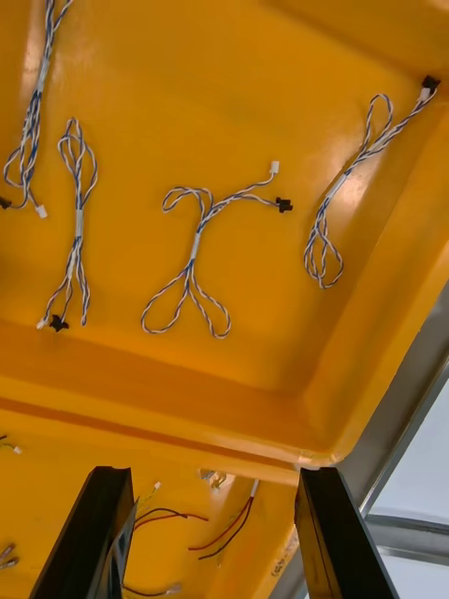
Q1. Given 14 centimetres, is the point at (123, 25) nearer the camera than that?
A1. No

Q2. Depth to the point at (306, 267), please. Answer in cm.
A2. 29.4 centimetres, roughly.

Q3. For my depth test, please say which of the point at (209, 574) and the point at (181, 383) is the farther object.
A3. The point at (209, 574), it's more distant.

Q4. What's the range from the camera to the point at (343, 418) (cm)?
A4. I'd estimate 27.8 centimetres.

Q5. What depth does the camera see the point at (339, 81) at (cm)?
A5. 25.2 centimetres, roughly.

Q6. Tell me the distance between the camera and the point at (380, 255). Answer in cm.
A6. Approximately 28.6 centimetres.

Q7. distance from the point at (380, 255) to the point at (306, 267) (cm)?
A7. Straight line: 5.7 centimetres.

